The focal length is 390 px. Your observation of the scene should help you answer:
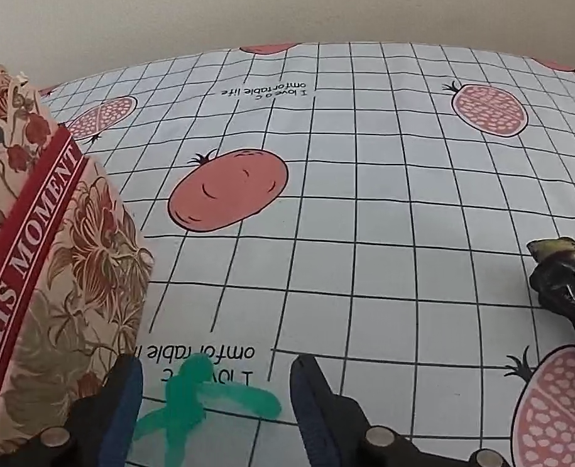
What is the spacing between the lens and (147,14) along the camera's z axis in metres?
0.38

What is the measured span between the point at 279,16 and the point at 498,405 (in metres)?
0.41

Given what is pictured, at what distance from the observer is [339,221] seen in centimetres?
19.4

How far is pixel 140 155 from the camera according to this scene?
0.835ft

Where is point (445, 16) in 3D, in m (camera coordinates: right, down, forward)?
(0.182, -0.234, 0.348)

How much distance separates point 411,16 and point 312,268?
0.33m

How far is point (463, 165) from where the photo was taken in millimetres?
212

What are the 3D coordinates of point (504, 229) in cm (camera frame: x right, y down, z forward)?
(11.5, -0.4, 18.0)

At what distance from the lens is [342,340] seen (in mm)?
153

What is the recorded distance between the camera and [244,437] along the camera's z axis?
0.13 m

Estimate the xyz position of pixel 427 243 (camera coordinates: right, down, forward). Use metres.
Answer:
(0.068, 0.004, 0.180)

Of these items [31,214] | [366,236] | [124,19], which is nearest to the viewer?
[31,214]

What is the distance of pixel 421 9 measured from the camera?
0.35 metres

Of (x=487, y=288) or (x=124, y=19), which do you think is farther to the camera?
(x=124, y=19)

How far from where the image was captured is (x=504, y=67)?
0.29m

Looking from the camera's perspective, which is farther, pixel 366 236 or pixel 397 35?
pixel 397 35

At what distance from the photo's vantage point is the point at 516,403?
0.12 metres

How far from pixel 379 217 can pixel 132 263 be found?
12.2 cm

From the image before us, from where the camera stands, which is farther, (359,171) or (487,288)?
(359,171)

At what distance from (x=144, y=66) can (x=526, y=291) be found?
0.39m

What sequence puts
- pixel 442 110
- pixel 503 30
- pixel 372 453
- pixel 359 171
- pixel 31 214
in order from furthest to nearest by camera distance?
1. pixel 503 30
2. pixel 442 110
3. pixel 359 171
4. pixel 31 214
5. pixel 372 453

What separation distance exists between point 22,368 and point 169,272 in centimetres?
10.4

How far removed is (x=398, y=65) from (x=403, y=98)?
55 millimetres
